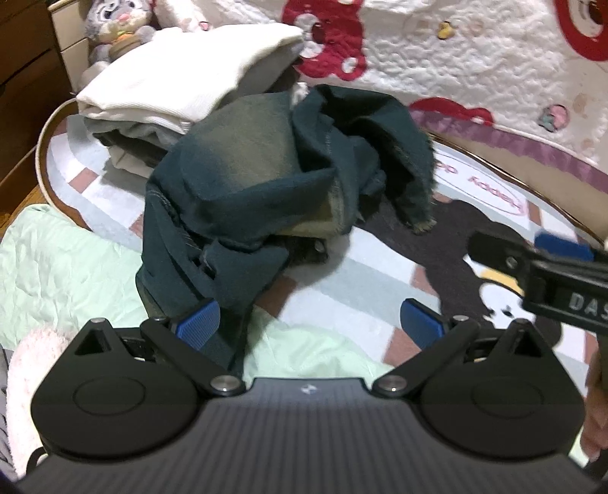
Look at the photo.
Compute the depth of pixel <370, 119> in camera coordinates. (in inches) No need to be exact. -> 15 inches
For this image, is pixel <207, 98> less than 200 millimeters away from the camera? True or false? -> false
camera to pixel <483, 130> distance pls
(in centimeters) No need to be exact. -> 50 centimeters
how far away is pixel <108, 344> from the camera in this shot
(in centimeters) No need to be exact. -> 7 centimeters
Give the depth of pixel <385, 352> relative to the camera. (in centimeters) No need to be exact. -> 31 centimeters
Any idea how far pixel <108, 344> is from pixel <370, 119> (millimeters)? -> 405 millimeters
